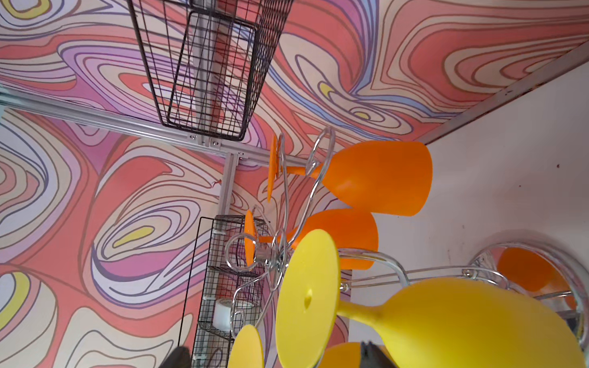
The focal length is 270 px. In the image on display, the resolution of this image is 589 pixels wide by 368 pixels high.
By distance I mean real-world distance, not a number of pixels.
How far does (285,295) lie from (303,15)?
363mm

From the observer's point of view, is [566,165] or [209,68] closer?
[566,165]

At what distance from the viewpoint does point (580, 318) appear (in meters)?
0.29

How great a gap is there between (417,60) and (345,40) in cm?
11.5

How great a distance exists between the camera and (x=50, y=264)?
22.56 inches

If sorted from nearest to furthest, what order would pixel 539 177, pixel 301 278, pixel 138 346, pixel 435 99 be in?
pixel 301 278 → pixel 539 177 → pixel 435 99 → pixel 138 346

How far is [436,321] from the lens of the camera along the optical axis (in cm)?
16.0

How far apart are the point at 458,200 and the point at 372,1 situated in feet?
1.05

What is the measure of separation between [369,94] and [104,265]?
69.3 centimetres

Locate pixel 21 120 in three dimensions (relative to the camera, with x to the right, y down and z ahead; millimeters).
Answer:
(-677, -147, 625)

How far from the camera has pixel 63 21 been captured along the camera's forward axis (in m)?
0.44

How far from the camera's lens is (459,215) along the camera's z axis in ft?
1.55

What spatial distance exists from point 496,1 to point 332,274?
0.39 meters

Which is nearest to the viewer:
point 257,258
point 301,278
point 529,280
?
point 301,278

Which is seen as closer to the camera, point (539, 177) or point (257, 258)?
point (257, 258)

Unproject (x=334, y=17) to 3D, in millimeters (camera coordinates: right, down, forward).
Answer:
(53, -212, 396)

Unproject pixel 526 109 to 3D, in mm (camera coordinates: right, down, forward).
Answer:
(318, -93, 414)

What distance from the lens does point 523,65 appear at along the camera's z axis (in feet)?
1.42

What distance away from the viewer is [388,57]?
448 mm

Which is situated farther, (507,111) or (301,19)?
(507,111)

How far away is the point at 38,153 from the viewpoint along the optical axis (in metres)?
0.62

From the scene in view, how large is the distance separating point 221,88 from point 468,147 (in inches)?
18.21

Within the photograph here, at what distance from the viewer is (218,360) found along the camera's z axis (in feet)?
2.04
